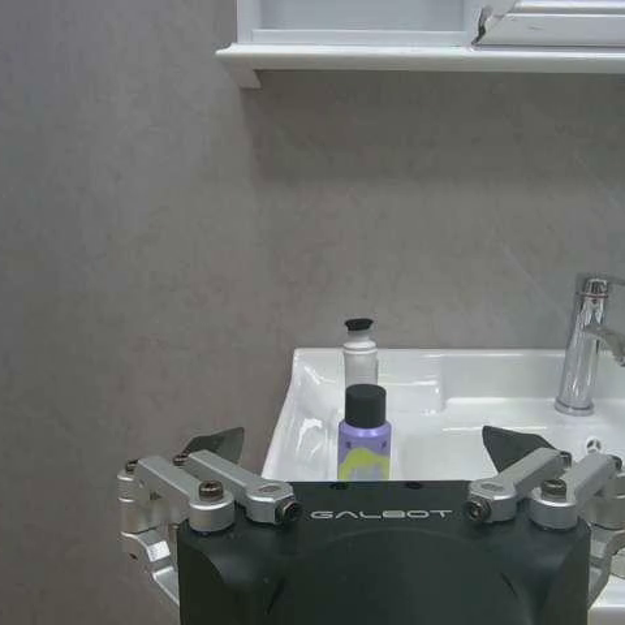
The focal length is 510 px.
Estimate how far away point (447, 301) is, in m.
0.745
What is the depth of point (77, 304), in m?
0.752
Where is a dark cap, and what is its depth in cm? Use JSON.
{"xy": [363, 397], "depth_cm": 40.9}
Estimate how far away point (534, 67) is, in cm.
58.3
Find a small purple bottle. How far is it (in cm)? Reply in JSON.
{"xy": [363, 430], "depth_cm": 40.9}
